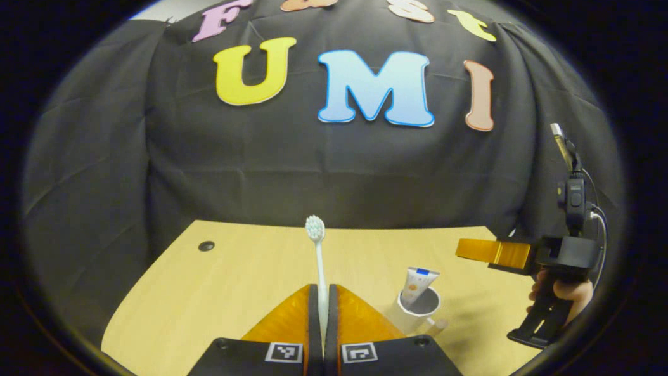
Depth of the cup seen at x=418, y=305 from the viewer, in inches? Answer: 12.0 in
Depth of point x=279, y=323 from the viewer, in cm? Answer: 7.8 cm
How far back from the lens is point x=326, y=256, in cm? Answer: 53.2 cm
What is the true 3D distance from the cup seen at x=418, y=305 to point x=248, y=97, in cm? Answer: 85.0 cm
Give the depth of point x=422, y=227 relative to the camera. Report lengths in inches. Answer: 28.7 in
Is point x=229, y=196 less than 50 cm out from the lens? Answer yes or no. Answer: No
